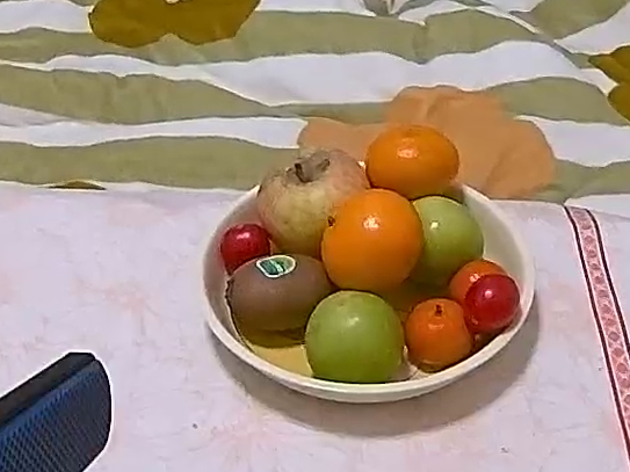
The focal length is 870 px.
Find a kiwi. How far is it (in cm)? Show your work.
Location: (273, 293)
Endpoints: (226, 293), (327, 293)
Span in pixels = 327 - 226 = 101 px
Actual span: about 5.7 cm
Depth = focal length * actual span / span in pixels = 870 * 5.7 / 101 = 49.1 cm
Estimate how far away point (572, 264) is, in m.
0.56
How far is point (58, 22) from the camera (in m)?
1.16
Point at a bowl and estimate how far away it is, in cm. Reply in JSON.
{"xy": [280, 362], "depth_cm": 47.4}
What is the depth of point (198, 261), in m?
0.50
